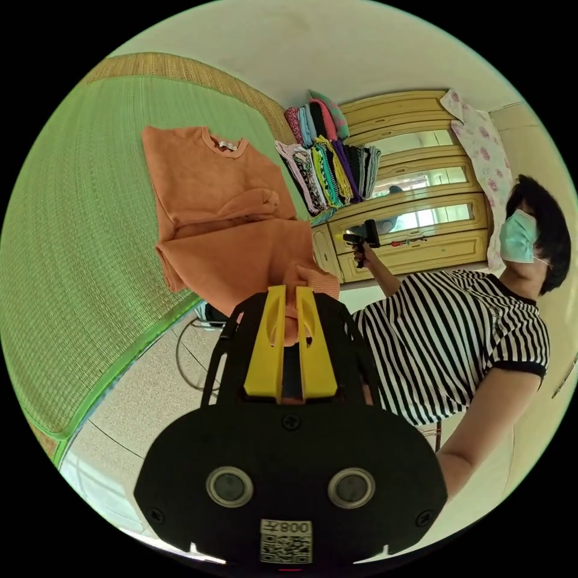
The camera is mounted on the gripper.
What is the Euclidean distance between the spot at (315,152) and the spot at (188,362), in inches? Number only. 57.2
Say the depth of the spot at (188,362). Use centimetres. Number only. 90.0
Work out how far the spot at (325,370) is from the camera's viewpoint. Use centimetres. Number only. 7.0
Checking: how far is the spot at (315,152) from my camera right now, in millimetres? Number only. 731
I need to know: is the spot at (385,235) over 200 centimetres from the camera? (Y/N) N.
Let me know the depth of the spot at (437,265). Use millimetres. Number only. 1480
